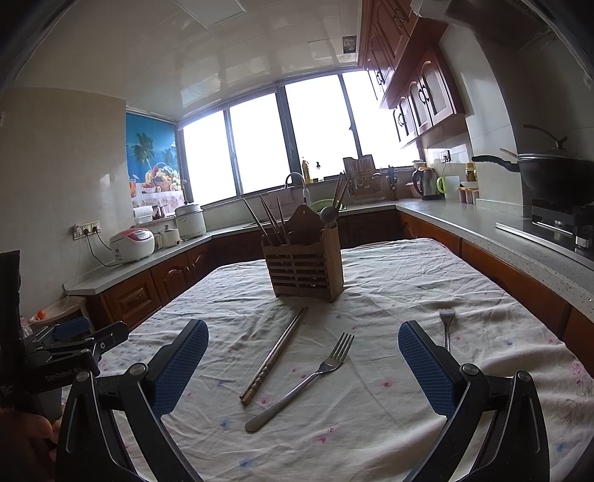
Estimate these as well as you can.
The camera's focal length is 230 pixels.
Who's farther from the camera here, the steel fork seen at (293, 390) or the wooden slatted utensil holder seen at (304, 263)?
wooden slatted utensil holder

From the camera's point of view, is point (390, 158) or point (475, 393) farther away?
point (390, 158)

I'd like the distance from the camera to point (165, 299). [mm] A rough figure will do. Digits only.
1187

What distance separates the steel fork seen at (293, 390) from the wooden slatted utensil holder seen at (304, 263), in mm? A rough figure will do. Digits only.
251

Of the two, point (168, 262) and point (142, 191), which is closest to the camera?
point (168, 262)

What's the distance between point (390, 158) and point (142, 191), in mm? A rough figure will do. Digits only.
2448

